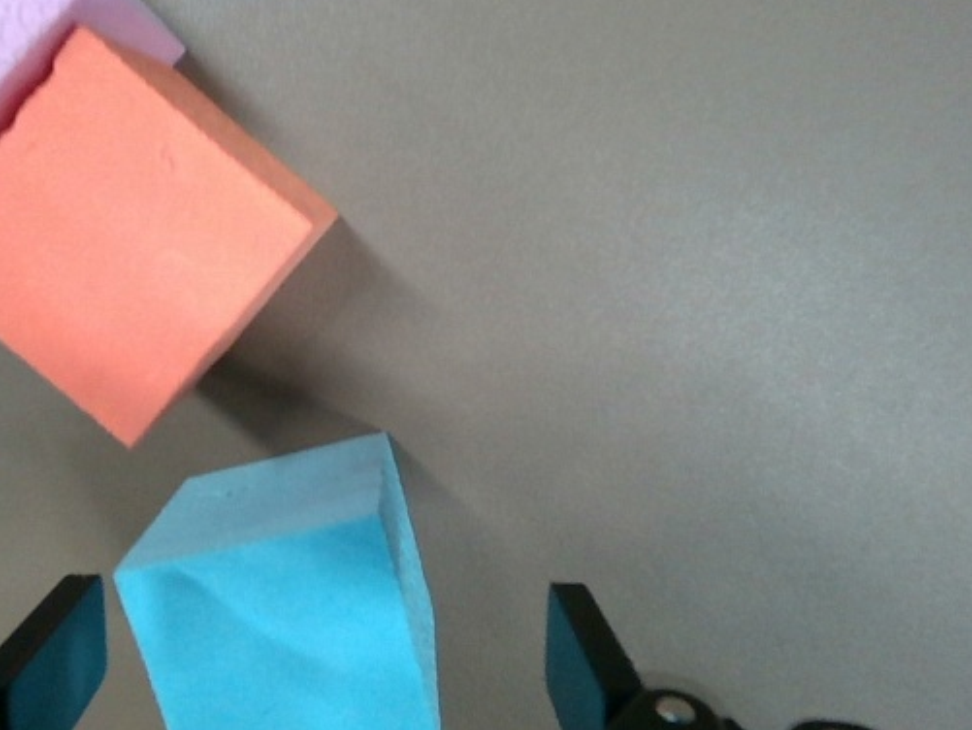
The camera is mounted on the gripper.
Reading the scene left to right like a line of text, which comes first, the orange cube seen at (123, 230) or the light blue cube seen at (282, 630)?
the orange cube
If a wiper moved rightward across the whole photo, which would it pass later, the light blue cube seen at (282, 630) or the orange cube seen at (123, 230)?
the light blue cube
